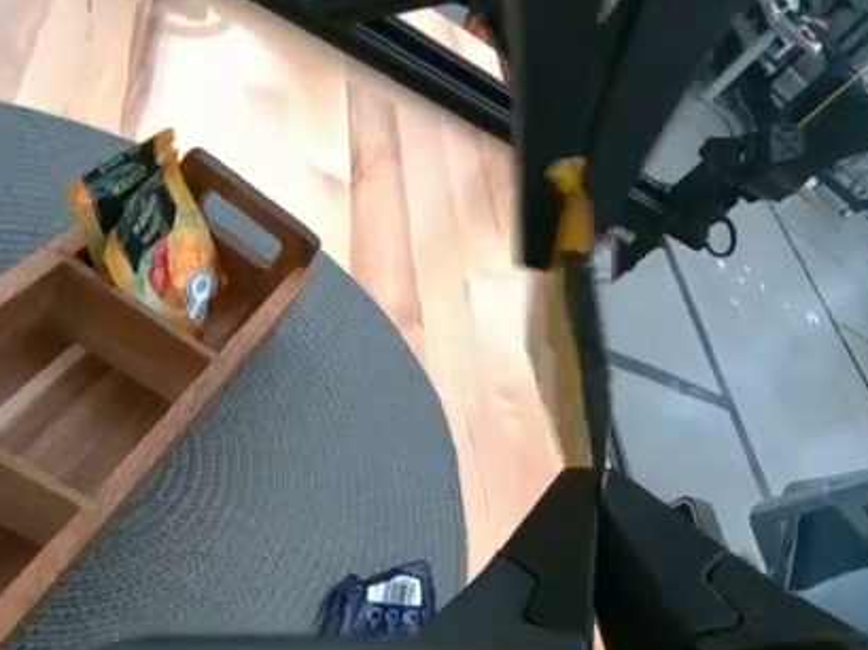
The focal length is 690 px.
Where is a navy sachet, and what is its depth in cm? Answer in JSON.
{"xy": [378, 608], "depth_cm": 29.7}
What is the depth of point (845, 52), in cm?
451.5
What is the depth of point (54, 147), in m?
0.335
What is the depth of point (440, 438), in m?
0.400
